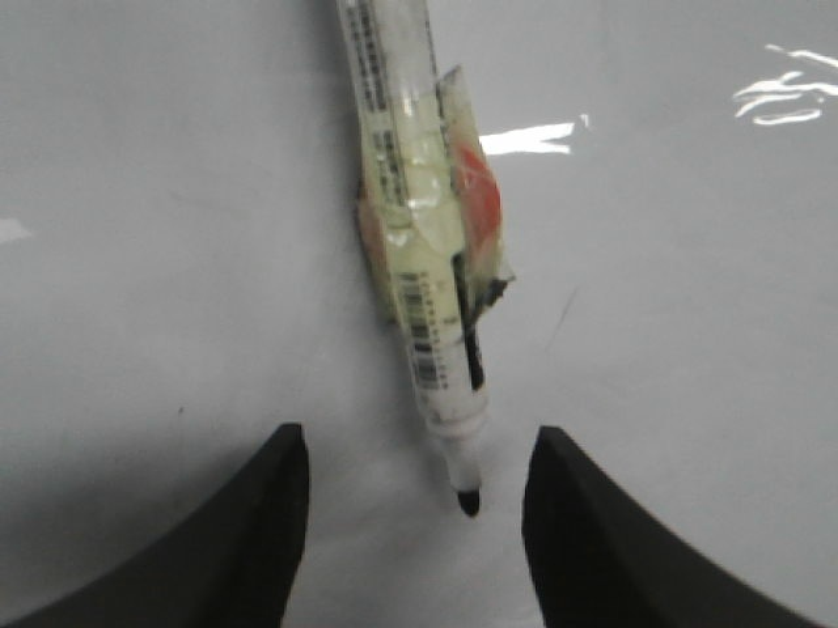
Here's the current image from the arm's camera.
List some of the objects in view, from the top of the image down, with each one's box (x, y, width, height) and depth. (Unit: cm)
white marker pen: [338, 0, 167, 515]; 11.4 cm
crumpled plastic wrapper: [357, 67, 156, 261]; 12.9 cm

